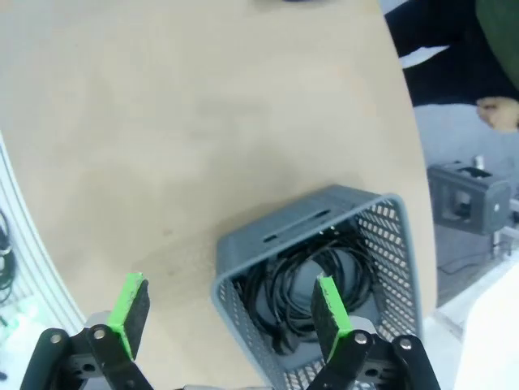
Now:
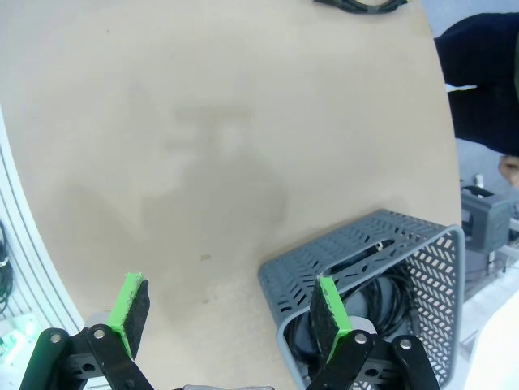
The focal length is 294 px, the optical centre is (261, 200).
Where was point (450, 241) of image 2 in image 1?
[393, 211]
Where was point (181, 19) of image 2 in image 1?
[137, 28]
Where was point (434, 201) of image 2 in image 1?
[393, 176]
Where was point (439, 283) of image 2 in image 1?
[394, 256]
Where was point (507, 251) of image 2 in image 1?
[511, 233]
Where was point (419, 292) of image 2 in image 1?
[380, 267]
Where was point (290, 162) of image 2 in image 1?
[237, 144]
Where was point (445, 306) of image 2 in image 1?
[404, 280]
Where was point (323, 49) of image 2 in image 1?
[265, 39]
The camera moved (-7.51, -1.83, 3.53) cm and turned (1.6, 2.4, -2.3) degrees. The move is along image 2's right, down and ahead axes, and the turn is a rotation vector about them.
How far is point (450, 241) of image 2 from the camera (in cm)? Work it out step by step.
Match in image 1: (393, 211)
Lens distortion: too large to triangulate
Estimated depth ≈ 28.6 cm
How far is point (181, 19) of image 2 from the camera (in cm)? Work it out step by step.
Match in image 1: (137, 28)
Lens distortion: too large to triangulate
Estimated depth ≈ 27.8 cm
